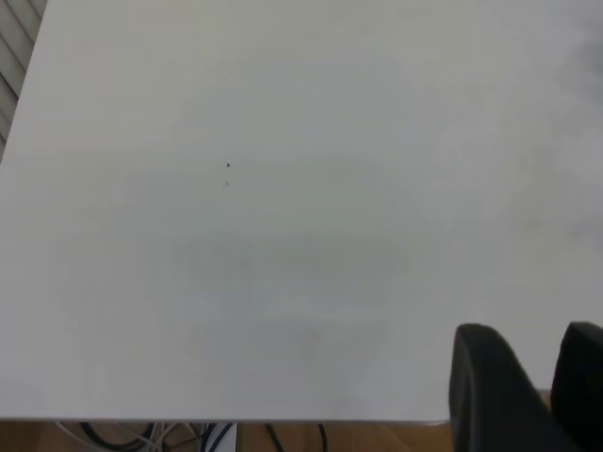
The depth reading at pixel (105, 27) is 62.3 cm.
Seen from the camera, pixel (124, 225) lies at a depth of 52.4 cm.
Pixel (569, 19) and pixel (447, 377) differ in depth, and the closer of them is pixel (447, 377).
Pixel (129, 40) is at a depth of 61.5 cm.
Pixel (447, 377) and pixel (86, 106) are 42.6 cm apart.
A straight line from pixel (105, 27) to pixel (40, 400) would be 38.8 cm long.
